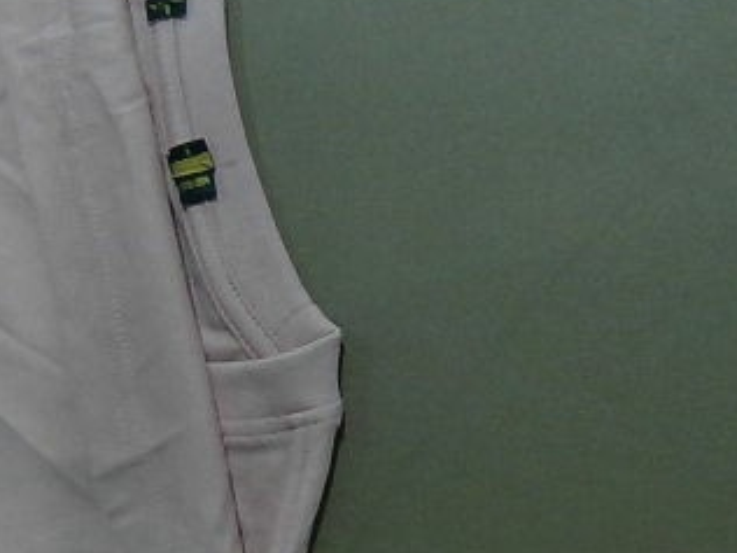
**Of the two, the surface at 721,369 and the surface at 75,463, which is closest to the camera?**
surface at 721,369

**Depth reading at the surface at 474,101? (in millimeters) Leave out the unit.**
294

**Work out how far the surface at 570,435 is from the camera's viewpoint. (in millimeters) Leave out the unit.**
272

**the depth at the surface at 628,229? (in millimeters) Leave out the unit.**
277

